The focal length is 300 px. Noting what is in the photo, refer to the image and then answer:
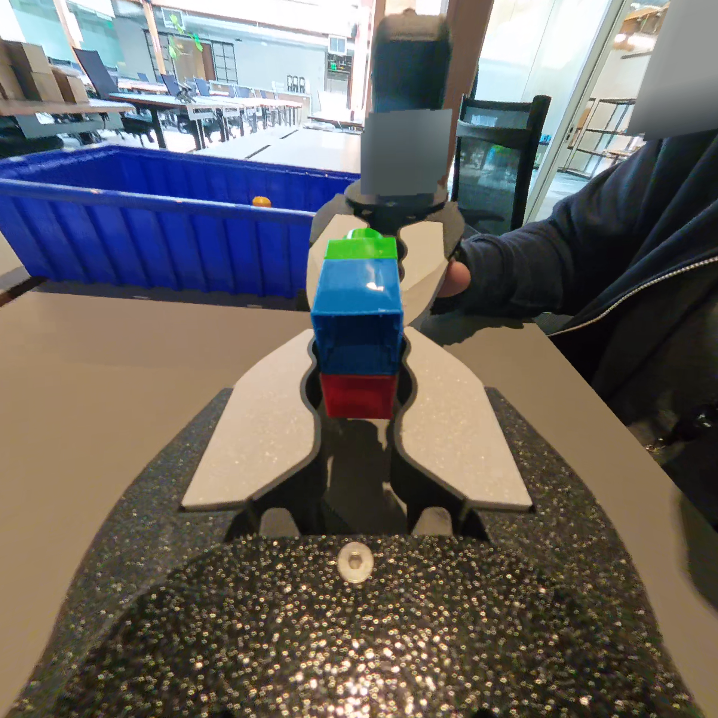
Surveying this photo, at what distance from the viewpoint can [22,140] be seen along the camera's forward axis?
1606 mm

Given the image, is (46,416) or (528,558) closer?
(528,558)

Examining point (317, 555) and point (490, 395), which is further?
point (490, 395)

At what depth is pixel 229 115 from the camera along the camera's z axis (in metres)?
4.244

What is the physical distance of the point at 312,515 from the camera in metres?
0.178

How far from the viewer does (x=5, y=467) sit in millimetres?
180

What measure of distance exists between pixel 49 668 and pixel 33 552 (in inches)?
6.72

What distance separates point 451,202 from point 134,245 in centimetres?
31.8

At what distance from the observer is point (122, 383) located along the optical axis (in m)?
0.238

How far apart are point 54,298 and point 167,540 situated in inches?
15.64

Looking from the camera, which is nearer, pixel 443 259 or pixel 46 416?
pixel 443 259

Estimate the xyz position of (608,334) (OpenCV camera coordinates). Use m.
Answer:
(0.257, -0.026, 0.311)

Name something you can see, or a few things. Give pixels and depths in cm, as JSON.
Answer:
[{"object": "green block", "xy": [362, 248], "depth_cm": 12.7}, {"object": "grey table", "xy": [135, 368], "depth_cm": 25.2}, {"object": "blue block", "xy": [357, 306], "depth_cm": 10.1}, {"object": "blue bin", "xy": [155, 233], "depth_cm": 30.8}, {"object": "red block", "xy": [357, 396], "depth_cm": 12.7}]

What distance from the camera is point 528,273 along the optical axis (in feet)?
1.153

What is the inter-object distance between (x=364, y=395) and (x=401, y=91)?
18.2cm

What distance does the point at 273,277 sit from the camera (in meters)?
0.350

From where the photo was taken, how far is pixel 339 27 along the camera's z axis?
4871 mm

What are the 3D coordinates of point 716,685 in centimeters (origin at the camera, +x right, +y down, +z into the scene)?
(16.6, 15.1, 14.0)
